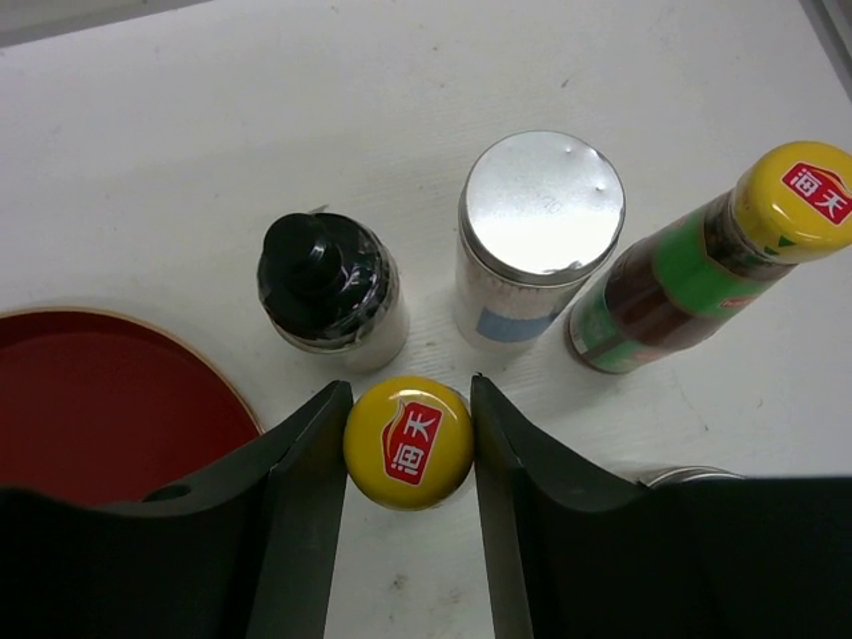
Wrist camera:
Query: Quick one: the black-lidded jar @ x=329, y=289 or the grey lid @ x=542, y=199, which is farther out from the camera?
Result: The black-lidded jar.
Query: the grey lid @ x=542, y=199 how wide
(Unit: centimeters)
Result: 5.7 centimetres.
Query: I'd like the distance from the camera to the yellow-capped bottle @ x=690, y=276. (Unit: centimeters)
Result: 18.2 centimetres.
